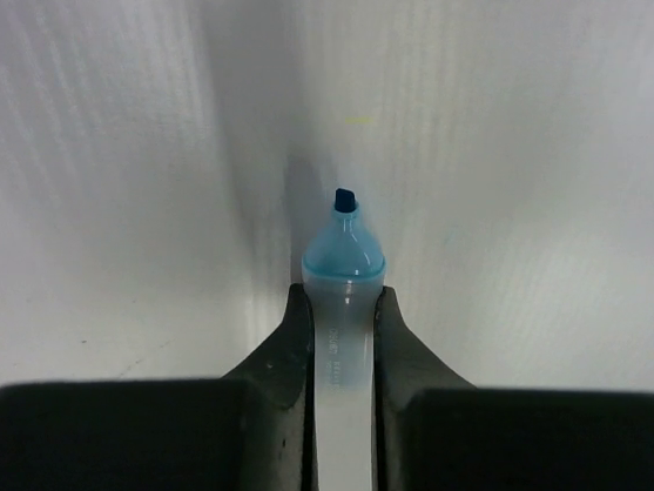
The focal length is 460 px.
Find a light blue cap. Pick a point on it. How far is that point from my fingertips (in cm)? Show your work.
Where the fingertips would meet: pixel (346, 296), depth ≈ 14.9 cm
Light blue cap: pixel (343, 254), depth ≈ 12.6 cm
Forward = object depth - fingertip depth = 12.6 - 14.9 = -2.3 cm
Right of the fingertips ≈ -0.1 cm
Down from the fingertips ≈ -1.4 cm
Distance = √(forward² + right² + down²) = √((-2.3)² + (-0.1)² + (-1.4)²) = 2.7 cm
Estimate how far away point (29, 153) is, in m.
0.111
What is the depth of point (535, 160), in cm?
13.3
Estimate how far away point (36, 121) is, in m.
0.106
